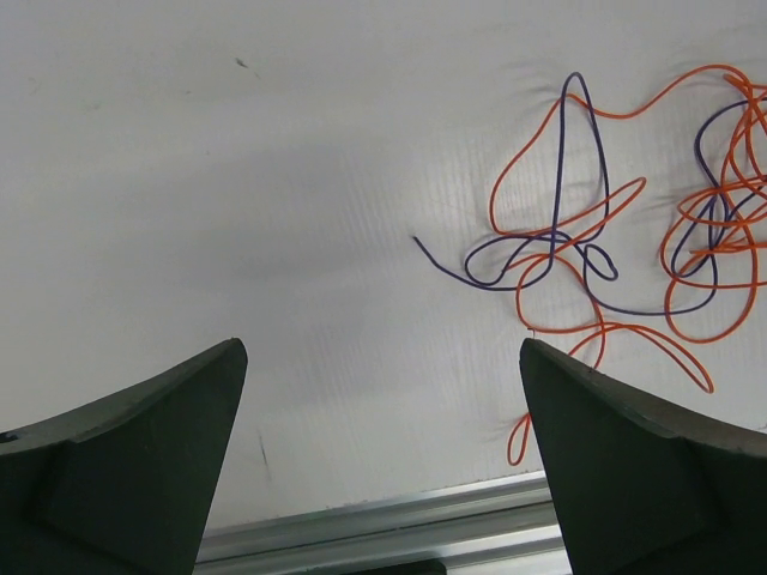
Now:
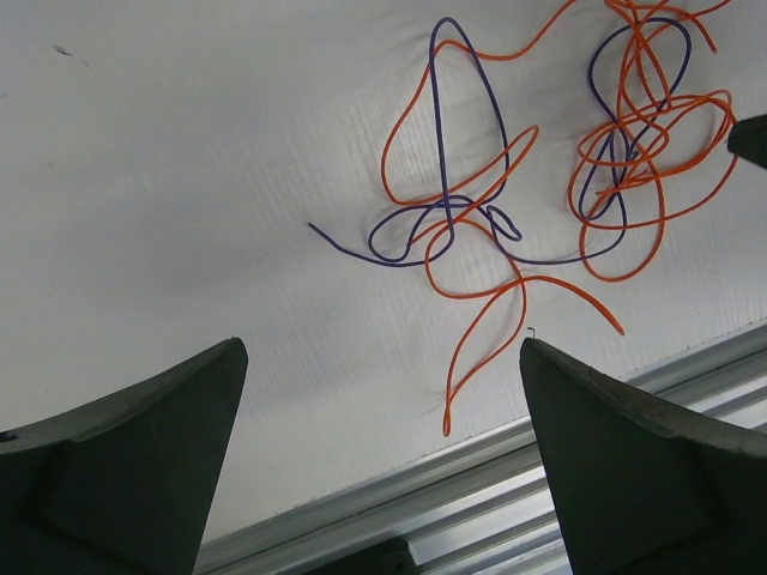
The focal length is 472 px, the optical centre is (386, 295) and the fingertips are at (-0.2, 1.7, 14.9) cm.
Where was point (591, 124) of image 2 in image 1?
[693, 188]
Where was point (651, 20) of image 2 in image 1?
[765, 99]
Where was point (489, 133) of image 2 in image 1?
[592, 182]
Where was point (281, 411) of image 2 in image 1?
[344, 409]
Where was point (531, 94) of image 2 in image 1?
[638, 152]
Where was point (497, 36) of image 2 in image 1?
[615, 96]
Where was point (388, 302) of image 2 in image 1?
[472, 324]
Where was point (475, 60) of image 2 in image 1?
[590, 115]
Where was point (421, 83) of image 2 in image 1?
[541, 127]
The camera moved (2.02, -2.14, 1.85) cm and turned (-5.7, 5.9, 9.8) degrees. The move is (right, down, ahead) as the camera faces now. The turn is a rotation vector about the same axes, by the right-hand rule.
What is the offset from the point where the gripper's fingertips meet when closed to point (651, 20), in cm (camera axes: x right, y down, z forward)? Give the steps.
Same point in image 1: (765, 99)
Lens distortion: small
Corrected for the turn = (765, 99) rotated by (5.7, -5.9, -9.8) degrees = (667, 0)
Disparity in y = 0 - 20 = -20 px
Pixels from centre = 0 - 295 = -295 px
Depth = (focal length * move down - pixels from centre * move ahead) / disparity = (472 * (-2.14) - (-295) * 1.85) / (-20) = (-1010.08 - (-545.75)) / (-20) = -464.33 / (-20) = 23.2 cm
Right of the camera: about 13.2 cm
Down from the camera: about -13.7 cm
From the fingertips = (right, down, depth) - fingertips = (13.2, -13.7, 23.2) - (-0.2, 1.7, 14.9) = (13.4, -15.4, 8.3) cm
Between the fingers? no
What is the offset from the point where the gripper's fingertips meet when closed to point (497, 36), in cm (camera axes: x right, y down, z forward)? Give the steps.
Same point in image 1: (615, 96)
Lens distortion: small
Corrected for the turn = (615, 96) rotated by (5.7, -5.9, -9.8) degrees = (527, 15)
Disparity in x = 527 - 497 = 30 px
Pixels from centre = 527 - 386 = 141 px
Depth = (focal length * move right - pixels from centre * move ahead) / disparity = (472 * 2.02 - 141 * 1.85) / 30 = (953.44 - 260.85) / 30 = 692.59 / 30 = 23.1 cm
Right of the camera = (x - centre x) * depth / focal length = (497 - 386) * 23.1 / 472 = 5.4 cm
Down from the camera = (y - centre y) * depth / focal length = (36 - 295) * 23.1 / 472 = -12.7 cm
From the fingertips = (right, down, depth) - fingertips = (5.4, -12.7, 23.1) - (-0.2, 1.7, 14.9) = (5.6, -14.4, 8.2) cm
Between the fingers? no
